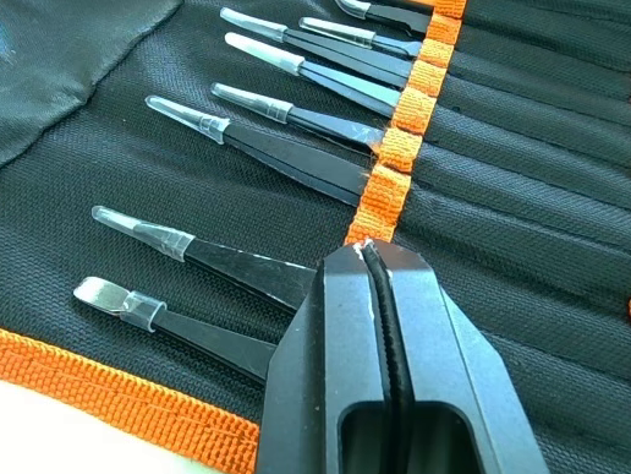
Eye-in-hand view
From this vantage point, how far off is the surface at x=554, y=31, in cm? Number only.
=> 16.1
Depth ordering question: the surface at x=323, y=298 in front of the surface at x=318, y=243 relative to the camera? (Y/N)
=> Y
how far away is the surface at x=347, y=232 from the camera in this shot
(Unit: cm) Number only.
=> 12.1
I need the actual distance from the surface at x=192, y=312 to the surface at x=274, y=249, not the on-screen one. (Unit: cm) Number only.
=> 2.4
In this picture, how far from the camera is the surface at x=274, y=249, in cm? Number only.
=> 11.8
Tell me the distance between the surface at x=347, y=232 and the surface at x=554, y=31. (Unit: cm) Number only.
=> 10.9
